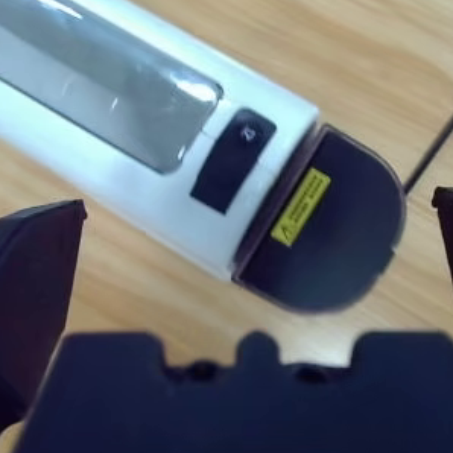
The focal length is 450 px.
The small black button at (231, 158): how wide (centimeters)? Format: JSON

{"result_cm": 2.1}

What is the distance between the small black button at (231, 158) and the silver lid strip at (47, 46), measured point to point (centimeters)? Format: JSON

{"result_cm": 10.0}

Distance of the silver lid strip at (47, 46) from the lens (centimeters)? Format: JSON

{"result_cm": 20.9}

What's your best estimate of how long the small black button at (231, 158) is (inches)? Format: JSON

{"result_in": 1.9}

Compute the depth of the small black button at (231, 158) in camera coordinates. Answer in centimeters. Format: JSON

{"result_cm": 20.4}

